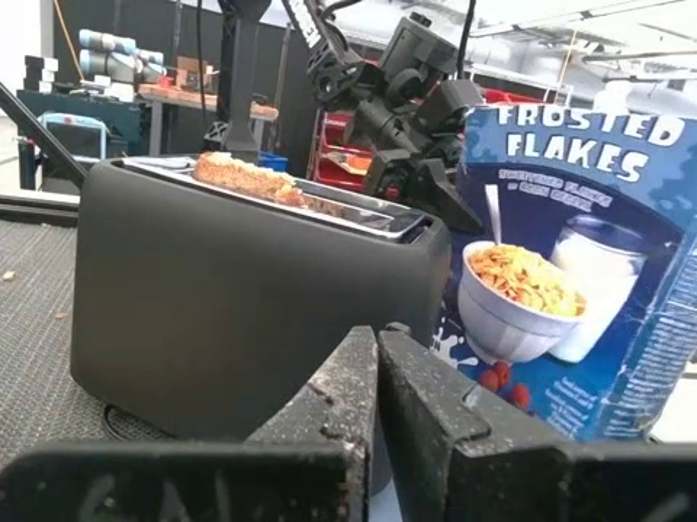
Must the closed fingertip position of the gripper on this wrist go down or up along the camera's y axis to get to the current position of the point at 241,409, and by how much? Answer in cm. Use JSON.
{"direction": "down", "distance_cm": 6.6}

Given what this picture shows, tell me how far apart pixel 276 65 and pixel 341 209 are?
2.971 m

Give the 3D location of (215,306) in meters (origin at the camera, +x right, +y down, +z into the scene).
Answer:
(-0.073, 0.025, 0.252)

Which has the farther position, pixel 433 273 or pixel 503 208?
pixel 503 208

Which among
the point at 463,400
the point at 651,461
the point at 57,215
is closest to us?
the point at 651,461

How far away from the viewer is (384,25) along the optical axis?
4.126 meters

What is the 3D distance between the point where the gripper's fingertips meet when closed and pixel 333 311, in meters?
0.124

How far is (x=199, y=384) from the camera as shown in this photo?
27.0cm

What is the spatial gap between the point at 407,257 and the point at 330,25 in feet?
1.419

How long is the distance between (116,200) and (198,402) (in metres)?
0.126

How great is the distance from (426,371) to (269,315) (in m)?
0.173

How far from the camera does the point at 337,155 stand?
3.010 m

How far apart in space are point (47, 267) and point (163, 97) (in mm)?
1967

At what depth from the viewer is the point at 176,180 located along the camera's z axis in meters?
0.259

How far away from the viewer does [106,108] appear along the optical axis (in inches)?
82.81

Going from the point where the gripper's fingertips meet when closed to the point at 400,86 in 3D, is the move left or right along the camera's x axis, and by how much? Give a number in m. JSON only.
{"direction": "right", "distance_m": 0.049}

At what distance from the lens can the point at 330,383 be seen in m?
0.074

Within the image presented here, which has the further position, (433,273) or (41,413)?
(41,413)

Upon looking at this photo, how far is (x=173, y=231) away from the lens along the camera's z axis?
0.249 m

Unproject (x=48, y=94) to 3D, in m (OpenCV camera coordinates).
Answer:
(-1.339, -0.743, 2.013)

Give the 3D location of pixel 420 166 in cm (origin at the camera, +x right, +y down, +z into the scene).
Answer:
(6.2, -8.3, 41.2)

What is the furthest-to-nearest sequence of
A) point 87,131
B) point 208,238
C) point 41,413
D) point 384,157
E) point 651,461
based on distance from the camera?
1. point 87,131
2. point 384,157
3. point 41,413
4. point 208,238
5. point 651,461

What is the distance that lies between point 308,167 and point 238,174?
3049 millimetres

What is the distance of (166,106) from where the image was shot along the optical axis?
2.291 m

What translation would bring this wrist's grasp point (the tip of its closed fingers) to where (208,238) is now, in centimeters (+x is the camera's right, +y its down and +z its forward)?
(-7.9, -3.1, 13.4)

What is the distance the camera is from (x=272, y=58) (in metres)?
2.905

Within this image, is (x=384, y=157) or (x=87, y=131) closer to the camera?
(x=384, y=157)
